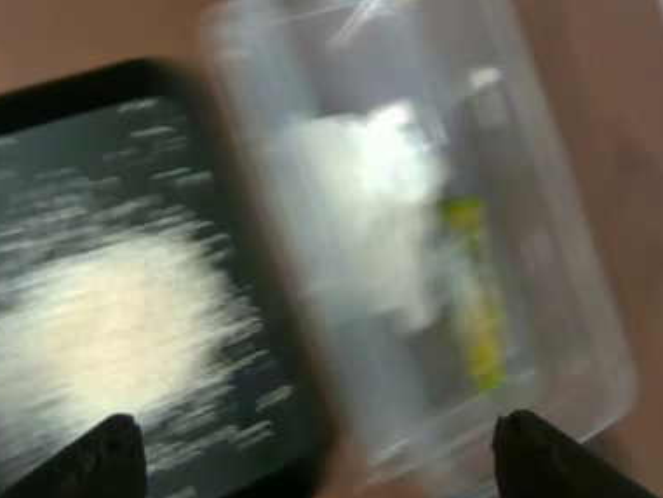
Measured left/right from the fingertips, the black tray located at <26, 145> sits 16.8 cm left.
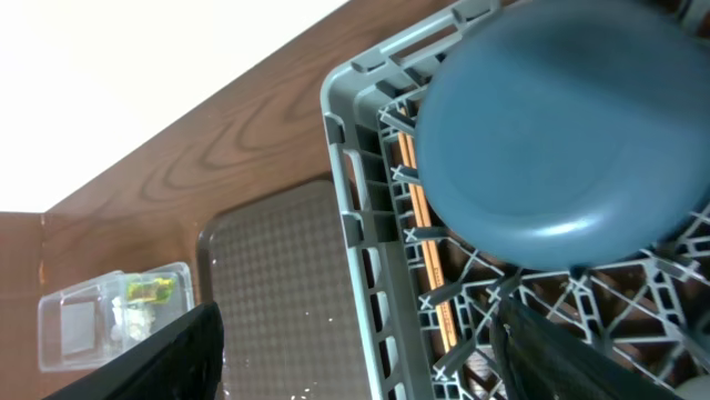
Measured left/right from the fingertips, the chopstick sits 8.0 cm right.
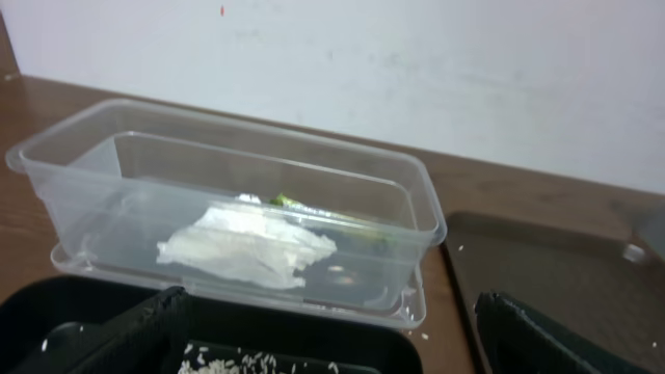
Measured left/right from the fingertips, the black tray located at <63, 300> sits 19.1 cm left.
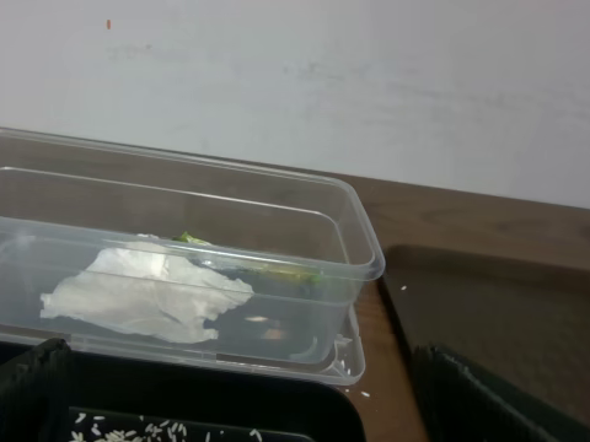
Measured left/right from the fingertips, the white tissue sits 6.5 cm left.
